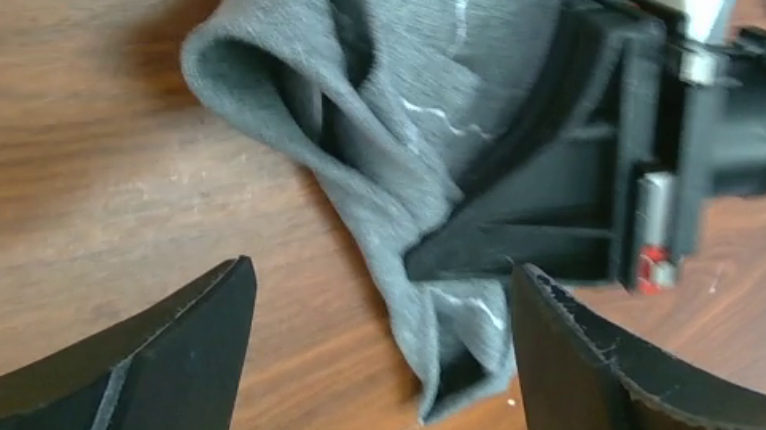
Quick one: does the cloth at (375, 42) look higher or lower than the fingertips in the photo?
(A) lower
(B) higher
(B) higher
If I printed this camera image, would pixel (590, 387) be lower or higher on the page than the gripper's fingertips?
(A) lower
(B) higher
(A) lower
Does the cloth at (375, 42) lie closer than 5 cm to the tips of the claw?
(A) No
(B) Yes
(A) No
